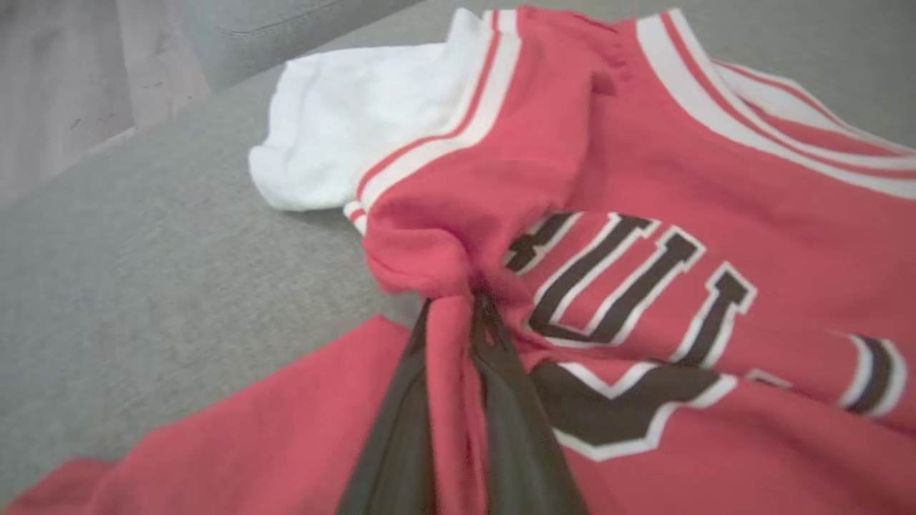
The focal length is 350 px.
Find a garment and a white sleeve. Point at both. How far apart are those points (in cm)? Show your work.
Garment: pixel (625, 183), depth ≈ 11.7 cm
White sleeve: pixel (363, 99), depth ≈ 14.8 cm
Gap in the image plane ≈ 10.5 cm
Depth gap = 14.8 − 11.7 = 3.1 cm
Straight-line distance = √(gap in the image plane² + depth gap²) = √(10.5² + 3.1²) = 10.9 cm
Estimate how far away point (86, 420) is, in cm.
10.5
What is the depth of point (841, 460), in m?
0.070
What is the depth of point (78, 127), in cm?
79.3
